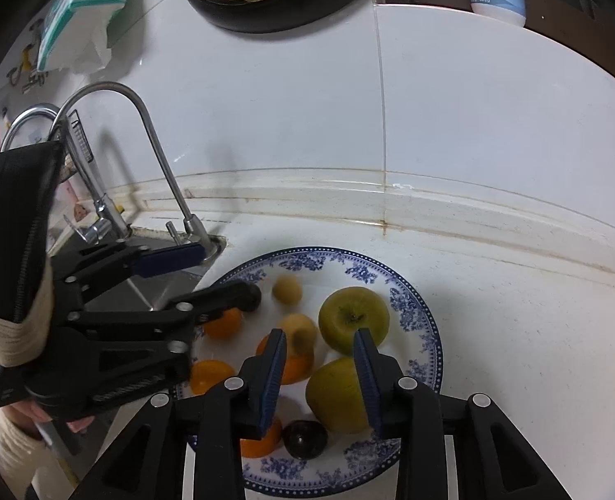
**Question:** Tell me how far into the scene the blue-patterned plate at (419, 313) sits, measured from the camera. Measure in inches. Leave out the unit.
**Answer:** 7.3

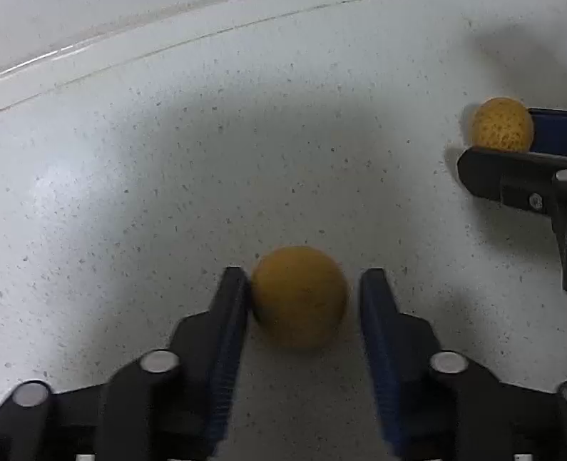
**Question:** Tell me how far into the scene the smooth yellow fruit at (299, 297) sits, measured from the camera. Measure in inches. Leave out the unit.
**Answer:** 4.5

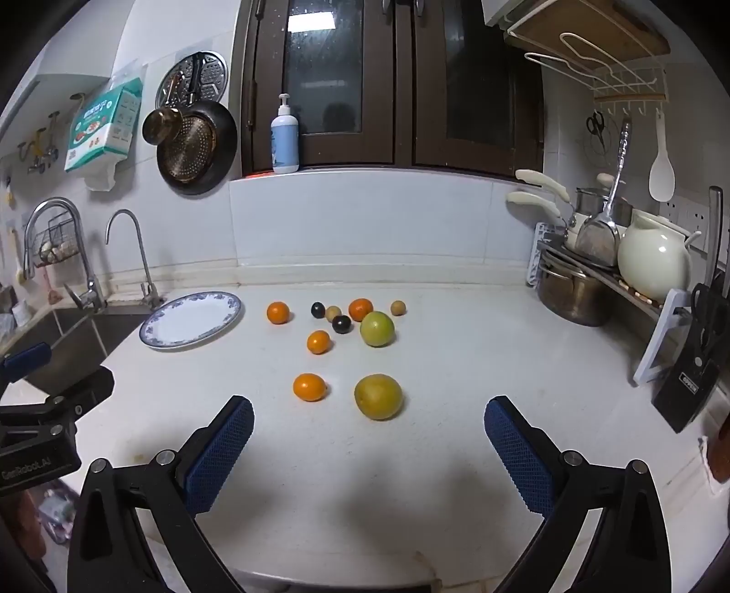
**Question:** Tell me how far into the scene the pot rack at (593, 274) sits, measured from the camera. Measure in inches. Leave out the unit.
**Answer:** 15.6

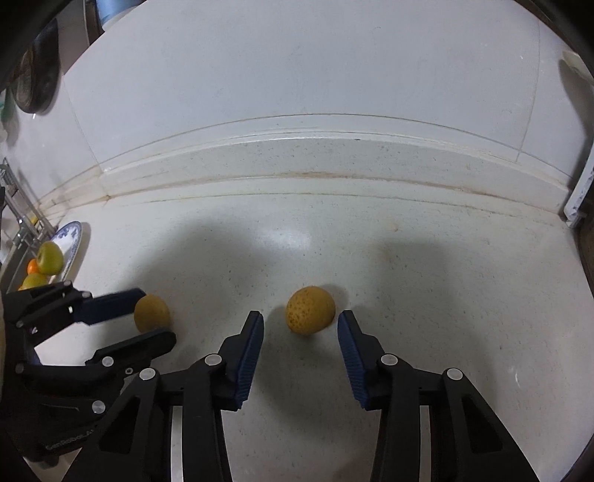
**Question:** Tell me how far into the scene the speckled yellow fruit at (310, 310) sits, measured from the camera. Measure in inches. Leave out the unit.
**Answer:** 4.5

